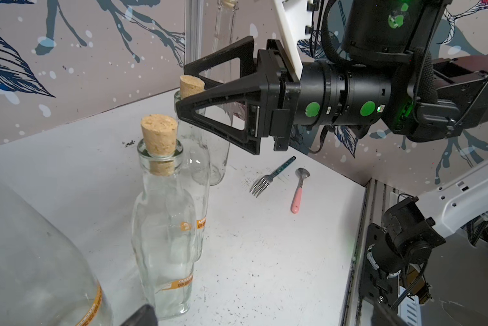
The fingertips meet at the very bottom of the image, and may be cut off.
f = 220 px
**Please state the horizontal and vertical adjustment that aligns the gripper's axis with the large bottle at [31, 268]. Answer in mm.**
Move 160 millimetres left and 26 millimetres down.

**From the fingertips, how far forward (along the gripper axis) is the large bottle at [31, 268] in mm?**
About 49 millimetres.

